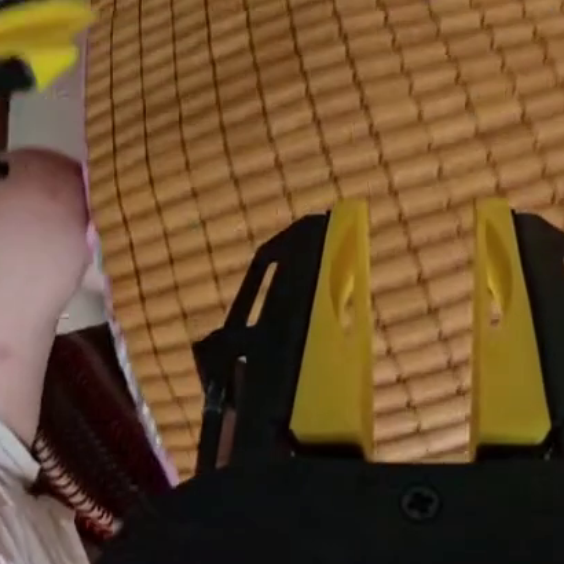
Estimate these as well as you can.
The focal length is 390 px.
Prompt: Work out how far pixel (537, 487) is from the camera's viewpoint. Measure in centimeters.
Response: 4.3 centimeters

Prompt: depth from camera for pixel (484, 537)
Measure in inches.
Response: 1.7 inches

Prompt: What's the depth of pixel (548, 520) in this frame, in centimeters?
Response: 4.0 centimeters

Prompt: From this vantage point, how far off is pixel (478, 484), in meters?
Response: 0.047 meters

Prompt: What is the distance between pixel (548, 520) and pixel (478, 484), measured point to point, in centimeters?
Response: 1.1 centimeters

